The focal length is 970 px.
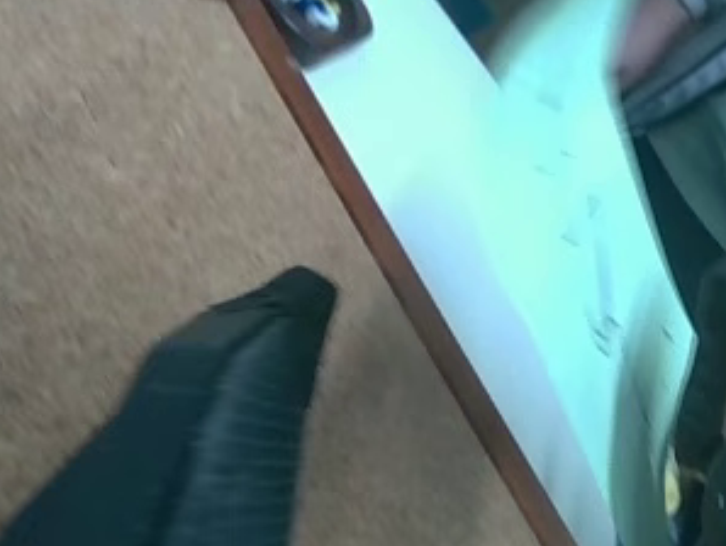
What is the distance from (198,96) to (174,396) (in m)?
0.215

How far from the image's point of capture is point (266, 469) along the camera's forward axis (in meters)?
0.083

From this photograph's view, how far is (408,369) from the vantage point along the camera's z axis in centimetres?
29.3

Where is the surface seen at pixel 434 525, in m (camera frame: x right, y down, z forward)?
(0.020, 0.067, 0.259)

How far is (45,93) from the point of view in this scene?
0.226 metres

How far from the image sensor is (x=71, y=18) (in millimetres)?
251

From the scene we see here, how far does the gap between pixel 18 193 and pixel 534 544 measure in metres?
0.183

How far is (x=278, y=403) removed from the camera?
0.087m

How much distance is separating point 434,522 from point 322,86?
192mm

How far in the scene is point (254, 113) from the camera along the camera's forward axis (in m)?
0.303

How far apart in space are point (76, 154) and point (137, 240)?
23 millimetres

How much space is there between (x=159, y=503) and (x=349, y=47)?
36.1cm

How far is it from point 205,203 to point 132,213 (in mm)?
29

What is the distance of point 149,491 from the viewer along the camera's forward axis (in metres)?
0.067

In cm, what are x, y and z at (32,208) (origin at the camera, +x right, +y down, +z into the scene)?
(-6.6, -1.3, 20.4)

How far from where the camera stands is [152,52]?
0.897 feet

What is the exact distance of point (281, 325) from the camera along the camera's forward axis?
0.091 m

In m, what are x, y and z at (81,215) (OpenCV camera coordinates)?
(-0.059, -0.013, 0.215)
